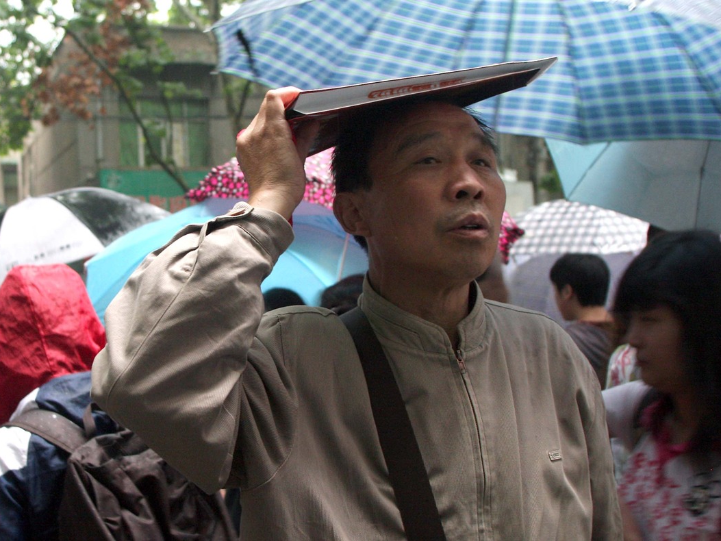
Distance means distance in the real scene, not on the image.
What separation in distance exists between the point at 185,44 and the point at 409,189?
17.2m

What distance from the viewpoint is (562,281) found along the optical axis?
454 centimetres

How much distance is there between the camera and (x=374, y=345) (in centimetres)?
167

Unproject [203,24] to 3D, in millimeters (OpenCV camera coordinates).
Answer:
(-2247, -3518, 11366)

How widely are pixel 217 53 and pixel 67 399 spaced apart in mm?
2055

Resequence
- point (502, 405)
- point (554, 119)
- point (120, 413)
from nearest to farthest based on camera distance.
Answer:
point (120, 413)
point (502, 405)
point (554, 119)

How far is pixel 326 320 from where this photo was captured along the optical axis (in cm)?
170

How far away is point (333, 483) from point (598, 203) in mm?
3149

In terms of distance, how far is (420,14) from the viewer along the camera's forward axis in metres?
3.13

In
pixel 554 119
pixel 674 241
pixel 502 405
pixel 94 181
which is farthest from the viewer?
pixel 94 181

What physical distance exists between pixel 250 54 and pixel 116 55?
31.5 ft

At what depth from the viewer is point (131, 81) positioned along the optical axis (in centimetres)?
1221

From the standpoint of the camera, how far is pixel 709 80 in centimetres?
295

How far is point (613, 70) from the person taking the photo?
3.06 m

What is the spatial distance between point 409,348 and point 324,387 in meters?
0.22

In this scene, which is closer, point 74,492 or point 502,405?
point 502,405

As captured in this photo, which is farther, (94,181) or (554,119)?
(94,181)

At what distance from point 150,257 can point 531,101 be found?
2.12 metres

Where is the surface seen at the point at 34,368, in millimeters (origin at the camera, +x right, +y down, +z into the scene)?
(-1089, 326, 2648)

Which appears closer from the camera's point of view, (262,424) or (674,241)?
(262,424)

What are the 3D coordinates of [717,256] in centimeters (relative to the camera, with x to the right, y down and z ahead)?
(91, -4, 202)

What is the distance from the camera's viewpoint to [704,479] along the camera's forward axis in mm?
1843

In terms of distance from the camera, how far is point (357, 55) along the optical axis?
3252 mm
